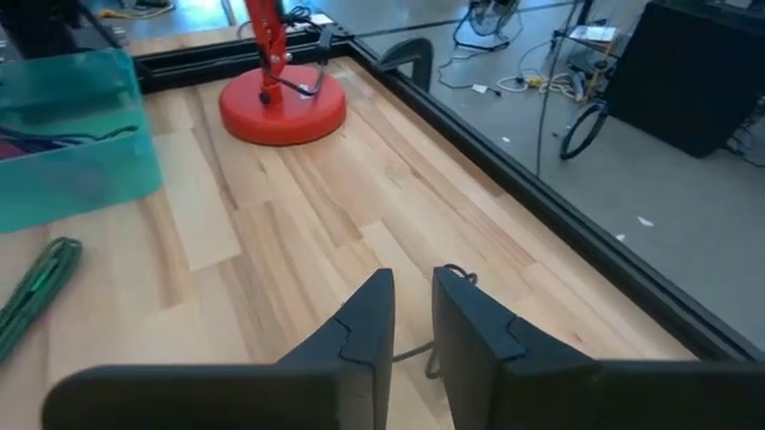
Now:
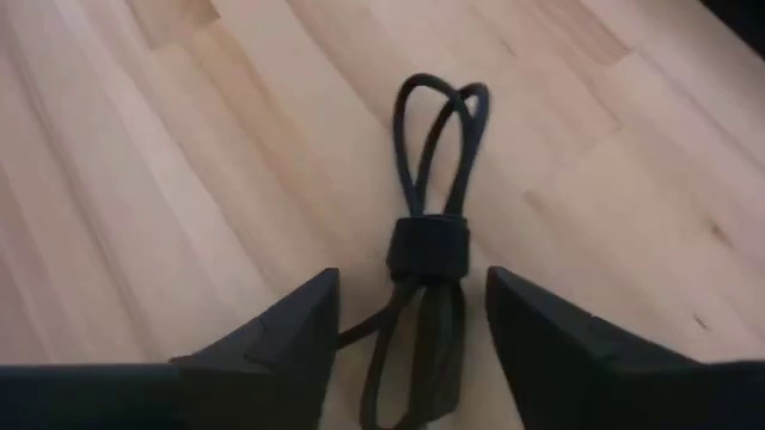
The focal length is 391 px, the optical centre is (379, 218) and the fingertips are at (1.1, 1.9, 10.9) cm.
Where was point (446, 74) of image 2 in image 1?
[459, 265]
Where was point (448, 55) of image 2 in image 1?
[457, 257]
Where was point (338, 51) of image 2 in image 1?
[413, 254]
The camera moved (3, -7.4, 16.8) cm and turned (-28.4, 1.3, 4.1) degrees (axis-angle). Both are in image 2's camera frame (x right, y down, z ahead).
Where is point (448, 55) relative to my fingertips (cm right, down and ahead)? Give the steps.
Same point in image 1: (457, 257)
Lens distortion: small
With the camera's turn undone = (457, 257) rotated by (28.4, -1.3, -4.1) degrees = (449, 49)
Shift in y = 49 - 55 = -6 px, too small to triangulate
Depth by eye ≈ 13.8 cm
Right of the camera = (x - centre x) · depth / focal length = (448 - 379) · 13.8 / 391 = 2.4 cm
Down from the camera = (y - centre y) · depth / focal length = (55 - 218) · 13.8 / 391 = -5.8 cm
Offset = (right, down, depth) - fingertips = (2.4, -5.8, 13.8) - (1.1, 1.9, 10.9) = (1.3, -7.7, 2.9) cm
If I closed now, would that point be between the fingertips? no
